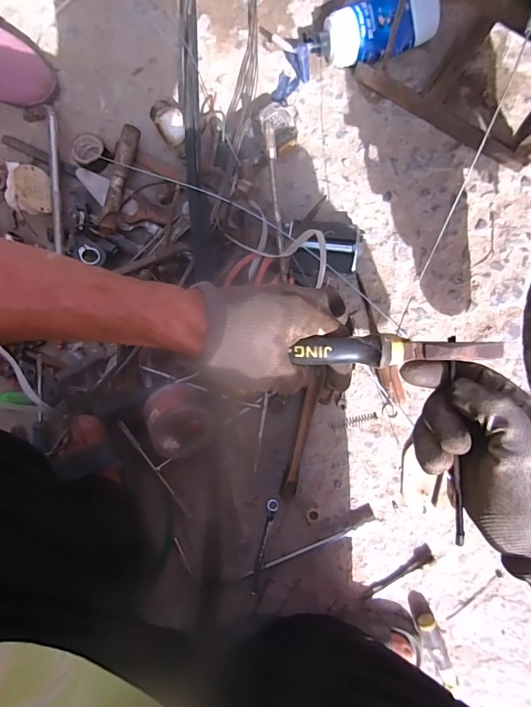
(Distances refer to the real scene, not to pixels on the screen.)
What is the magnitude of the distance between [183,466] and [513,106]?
73.8cm

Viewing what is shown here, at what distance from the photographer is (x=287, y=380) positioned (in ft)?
0.93

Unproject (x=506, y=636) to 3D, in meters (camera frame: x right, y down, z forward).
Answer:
(0.345, 0.406, 0.556)

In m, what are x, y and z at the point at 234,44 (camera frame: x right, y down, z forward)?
(-0.048, -0.487, 0.613)

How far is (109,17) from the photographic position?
0.61m

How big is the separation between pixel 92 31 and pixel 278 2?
297mm

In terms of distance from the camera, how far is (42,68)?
0.58 metres

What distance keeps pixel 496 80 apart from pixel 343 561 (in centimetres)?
77.4

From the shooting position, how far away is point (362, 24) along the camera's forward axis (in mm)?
552

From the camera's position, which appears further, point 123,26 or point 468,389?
point 123,26

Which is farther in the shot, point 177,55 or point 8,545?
point 177,55

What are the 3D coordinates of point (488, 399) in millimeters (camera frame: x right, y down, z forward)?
(139, 29, 242)

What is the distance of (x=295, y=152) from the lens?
0.59 meters

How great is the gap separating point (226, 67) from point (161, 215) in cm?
26.6

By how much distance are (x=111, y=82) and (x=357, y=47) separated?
38.1 cm

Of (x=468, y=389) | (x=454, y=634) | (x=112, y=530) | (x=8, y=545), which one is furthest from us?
(x=454, y=634)

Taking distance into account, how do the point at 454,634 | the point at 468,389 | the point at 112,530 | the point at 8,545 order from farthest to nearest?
the point at 454,634 → the point at 112,530 → the point at 8,545 → the point at 468,389

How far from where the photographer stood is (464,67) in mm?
593

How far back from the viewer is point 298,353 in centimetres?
28.8

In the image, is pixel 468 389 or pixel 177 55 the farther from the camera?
pixel 177 55

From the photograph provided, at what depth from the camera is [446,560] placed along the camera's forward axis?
56.7cm

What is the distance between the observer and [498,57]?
59.9cm

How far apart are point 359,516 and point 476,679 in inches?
11.17
